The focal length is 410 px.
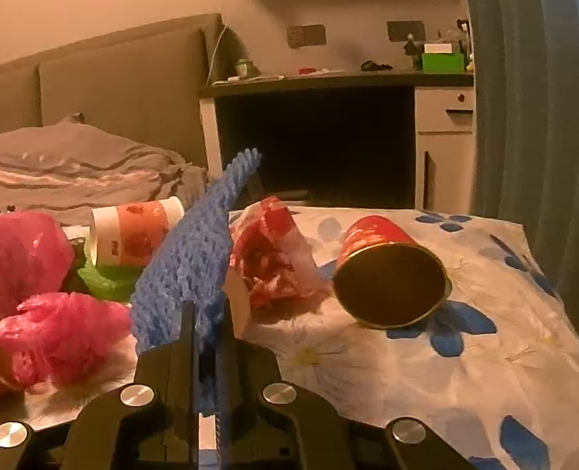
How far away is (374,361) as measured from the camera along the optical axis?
0.245 meters

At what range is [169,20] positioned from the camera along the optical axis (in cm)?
164.5

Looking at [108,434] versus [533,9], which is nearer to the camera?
[108,434]

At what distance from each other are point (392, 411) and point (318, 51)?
1779 millimetres

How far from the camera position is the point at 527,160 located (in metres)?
0.881

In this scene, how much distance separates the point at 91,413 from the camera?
70mm

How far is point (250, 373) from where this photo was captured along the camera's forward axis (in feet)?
0.302

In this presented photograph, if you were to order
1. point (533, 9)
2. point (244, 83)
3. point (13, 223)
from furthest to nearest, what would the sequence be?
1. point (244, 83)
2. point (533, 9)
3. point (13, 223)

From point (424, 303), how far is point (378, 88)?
1214 mm

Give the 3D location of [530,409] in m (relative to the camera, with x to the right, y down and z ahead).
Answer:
(0.153, 0.105, 0.206)

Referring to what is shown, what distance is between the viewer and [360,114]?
1449mm

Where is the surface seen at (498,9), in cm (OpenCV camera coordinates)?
(59.6, -57.7, 89.2)

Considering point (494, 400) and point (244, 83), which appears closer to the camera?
point (494, 400)

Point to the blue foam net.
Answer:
[189, 258]

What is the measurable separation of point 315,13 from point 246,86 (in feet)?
2.231

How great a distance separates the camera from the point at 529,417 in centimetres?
20.1

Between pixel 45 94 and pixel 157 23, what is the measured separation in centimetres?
65.3

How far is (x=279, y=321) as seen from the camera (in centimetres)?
29.5
